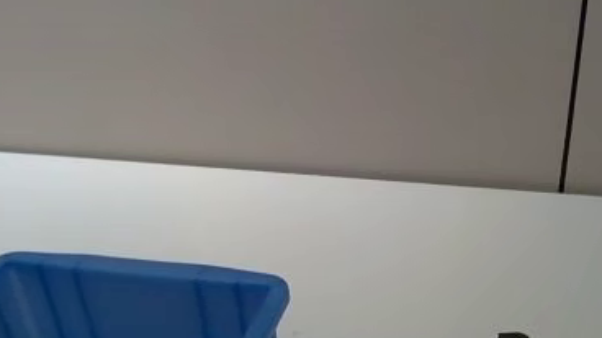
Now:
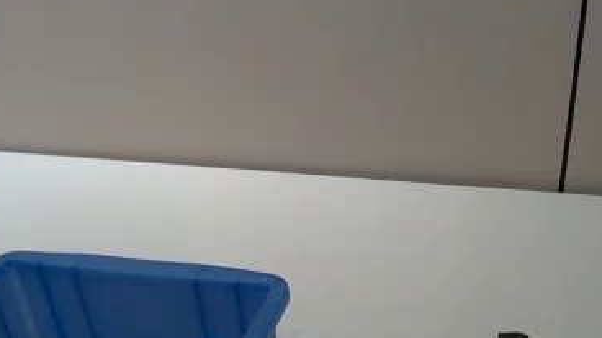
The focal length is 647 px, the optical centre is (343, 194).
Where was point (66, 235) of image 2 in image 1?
[65, 236]
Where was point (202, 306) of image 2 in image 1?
[202, 306]
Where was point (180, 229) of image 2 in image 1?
[180, 229]
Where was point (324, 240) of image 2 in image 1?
[324, 241]
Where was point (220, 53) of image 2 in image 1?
[219, 53]
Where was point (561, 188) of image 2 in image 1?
[561, 188]
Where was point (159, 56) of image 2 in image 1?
[158, 56]
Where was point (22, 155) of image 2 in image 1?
[21, 156]
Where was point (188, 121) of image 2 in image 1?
[188, 121]
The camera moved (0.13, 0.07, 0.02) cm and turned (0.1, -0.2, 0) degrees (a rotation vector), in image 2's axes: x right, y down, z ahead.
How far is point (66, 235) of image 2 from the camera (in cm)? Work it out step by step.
Same point in image 1: (65, 236)
Lens distortion: small
With the camera's turn undone = (65, 236) rotated by (-0.1, 0.2, 0) degrees = (68, 237)
Parallax in x = 68 - 66 = 2 px, too small to triangulate
Depth by eye ~ 52.0 cm
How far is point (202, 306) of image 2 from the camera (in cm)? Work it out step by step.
Same point in image 1: (202, 306)
Lens distortion: small
With the camera's turn undone = (202, 306) rotated by (-0.1, 0.2, 0) degrees = (204, 307)
Parallax in x = 204 - 202 = 2 px, too small to triangulate
Depth by eye ~ 35.1 cm
